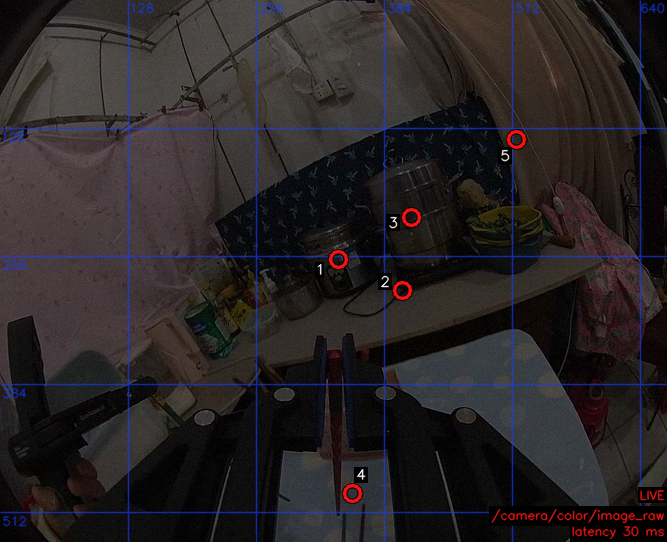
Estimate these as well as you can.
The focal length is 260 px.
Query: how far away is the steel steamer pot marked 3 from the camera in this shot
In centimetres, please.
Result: That's 71.2 cm.
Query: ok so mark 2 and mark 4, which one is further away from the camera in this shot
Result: Mark 2, it's more distant.
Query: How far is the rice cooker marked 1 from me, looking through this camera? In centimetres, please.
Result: 90.8 cm, roughly.
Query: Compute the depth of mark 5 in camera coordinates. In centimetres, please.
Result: That's 70.2 cm.
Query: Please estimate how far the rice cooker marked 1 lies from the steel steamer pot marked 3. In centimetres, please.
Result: It's about 30.6 cm.
